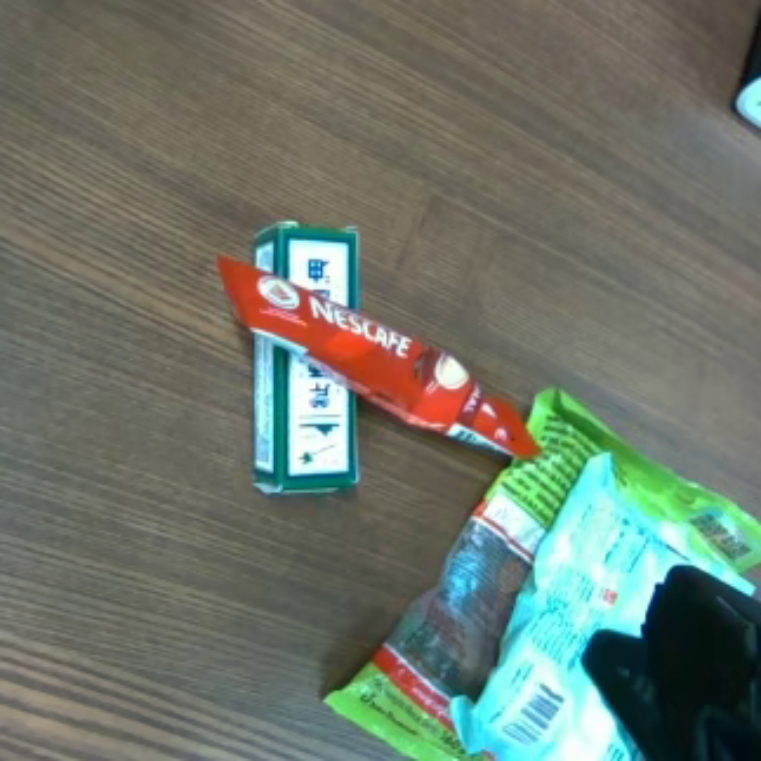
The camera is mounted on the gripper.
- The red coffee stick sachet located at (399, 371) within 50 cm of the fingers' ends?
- Yes
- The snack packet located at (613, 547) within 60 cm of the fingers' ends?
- Yes
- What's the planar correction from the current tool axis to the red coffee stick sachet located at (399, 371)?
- 4.7 cm to the right and 6.3 cm down
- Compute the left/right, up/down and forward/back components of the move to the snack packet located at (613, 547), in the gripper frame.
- 13.8 cm to the right, 14.0 cm down and 17.0 cm forward
